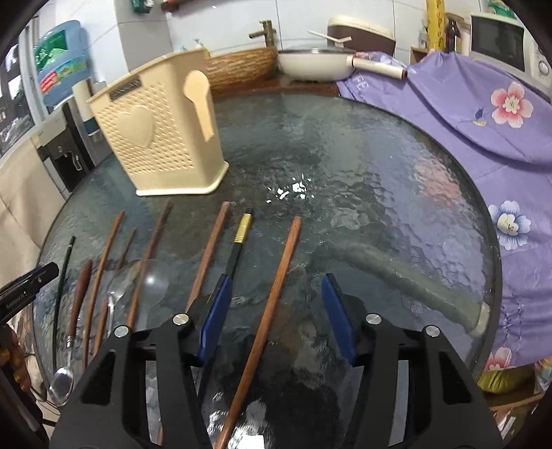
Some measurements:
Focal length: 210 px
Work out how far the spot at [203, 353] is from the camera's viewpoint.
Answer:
approximately 0.062 m
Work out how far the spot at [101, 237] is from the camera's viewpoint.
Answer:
approximately 0.210 m
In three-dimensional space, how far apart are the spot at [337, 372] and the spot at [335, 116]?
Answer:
approximately 0.403 m
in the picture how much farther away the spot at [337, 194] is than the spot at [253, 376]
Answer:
approximately 0.103 m
